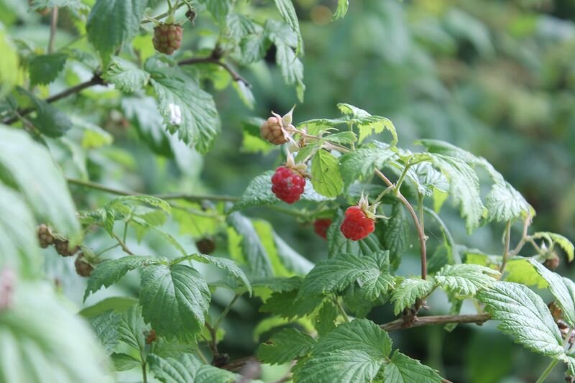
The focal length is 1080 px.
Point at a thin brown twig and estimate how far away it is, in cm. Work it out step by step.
Location: (415, 222)
Opposite edges: (376, 169), (425, 278)
Apparent size = √((425 - 376)² + (278 - 169)²) = 120 px
Actual size ≈ 5.6 cm
Distance = focal length · actual size / apparent size = 1080 · 5.6 / 120 = 50.4 cm
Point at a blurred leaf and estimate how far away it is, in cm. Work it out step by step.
Location: (185, 105)
Opposite edges: (152, 60), (211, 144)
Apparent size = √((211 - 152)² + (144 - 60)²) = 103 px
Actual size ≈ 5.3 cm
Distance = focal length · actual size / apparent size = 1080 · 5.3 / 103 = 55.6 cm
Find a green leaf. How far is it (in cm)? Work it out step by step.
Location: (350, 274)
Opposite edges: (303, 281), (389, 270)
Apparent size = √((389 - 303)² + (281 - 270)²) = 87 px
Actual size ≈ 4.0 cm
Distance = focal length · actual size / apparent size = 1080 · 4.0 / 87 = 49.7 cm
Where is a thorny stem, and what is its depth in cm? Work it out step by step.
Location: (435, 321)
Opposite edges: (379, 325), (490, 317)
Apparent size = √((490 - 379)² + (325 - 317)²) = 111 px
Actual size ≈ 5.4 cm
Distance = focal length · actual size / apparent size = 1080 · 5.4 / 111 = 52.5 cm
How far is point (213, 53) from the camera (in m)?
0.600
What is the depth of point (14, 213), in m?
0.348
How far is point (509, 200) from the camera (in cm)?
53.6
